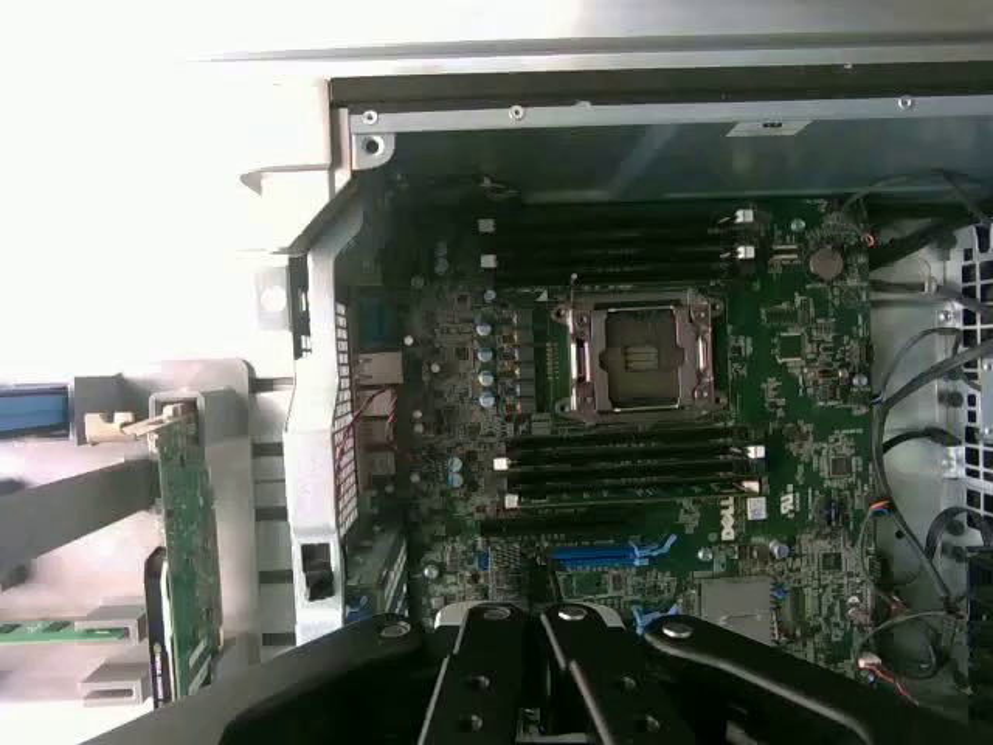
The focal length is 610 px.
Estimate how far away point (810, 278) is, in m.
0.363
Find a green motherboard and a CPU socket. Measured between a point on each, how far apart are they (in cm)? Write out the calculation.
Green motherboard: pixel (632, 412), depth: about 35.9 cm
CPU socket: pixel (640, 345), depth: about 35.8 cm
Gap in the image plane: about 3.9 cm
Depth gap = 35.9 - 35.8 = 0.1 cm
Straight-line distance = sqrt(gap in the image plane^2 + depth gap^2) = sqrt(3.9^2 + 0.1^2) = 3.9 cm
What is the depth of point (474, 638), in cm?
9.8
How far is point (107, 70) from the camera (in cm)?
36.3
